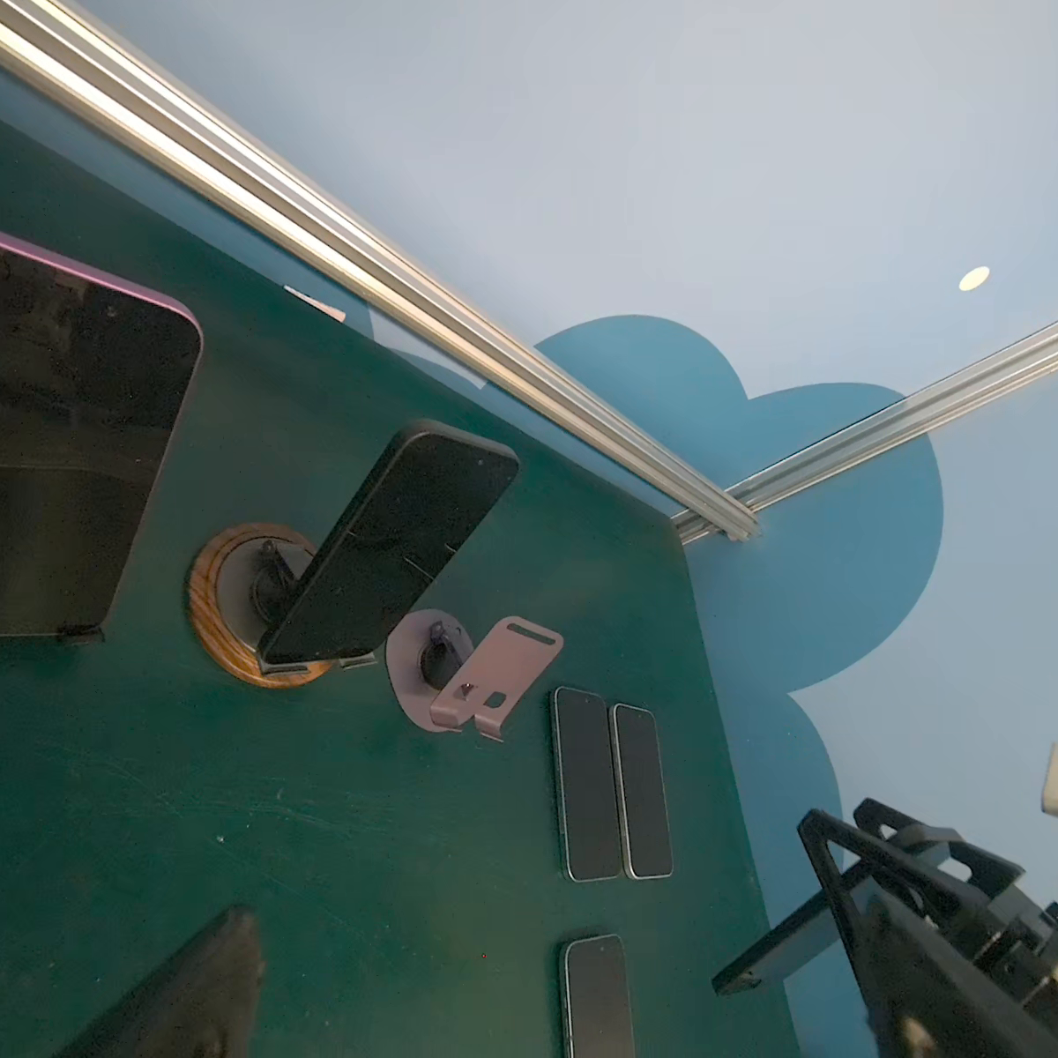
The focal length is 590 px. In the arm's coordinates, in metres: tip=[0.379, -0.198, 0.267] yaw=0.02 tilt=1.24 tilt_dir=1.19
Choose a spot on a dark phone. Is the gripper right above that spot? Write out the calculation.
Dark phone: at (439, 479)
Going straight down, the gripper lands at: (70, 987)
Error right in the image ≈ 0.029 m
Error up in the image ≈ 0.168 m
Image right, in the arm's axes = (cos(yaw), sin(yaw)) = (cos(0.02), sin(0.02)) = (1.000, 0.020)
Image up, in the arm's axes = (-sin(yaw), cos(yaw)) = (-0.020, 1.000)
Move = error right × image right + error up × image up = 0.029 × (1.000, 0.020) + 0.168 × (-0.020, 1.000) = (0.026, 0.169) m
Target = tip + move = (0.379, -0.198) + (0.026, 0.169) = (0.405, -0.029) m
Distance to move = √(0.026² + 0.169²) = 0.171 m
Lined up (within 0.02 m)? 0.171 ≥ 0.02, so no
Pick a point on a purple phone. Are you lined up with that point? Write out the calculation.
Purple phone: at (27, 387)
Going straight down, the gripper lands at: (70, 987)
Error right in the image ≈ -0.096 m
Error up in the image ≈ 0.143 m
Image right, in the arm's axes = (cos(yaw), sin(yaw)) = (cos(0.02), sin(0.02)) = (1.000, 0.020)
Image up, in the arm's axes = (-sin(yaw), cos(yaw)) = (-0.020, 1.000)
Move = error right × image right + error up × image up = -0.096 × (1.000, 0.020) + 0.143 × (-0.020, 1.000) = (-0.099, 0.141) m
Target = tip + move = (0.379, -0.198) + (-0.099, 0.141) = (0.280, -0.057) m
Distance to move = √((-0.099)² + 0.141²) = 0.172 m
Lined up (within 0.02 m)? 0.172 ≥ 0.02, so no
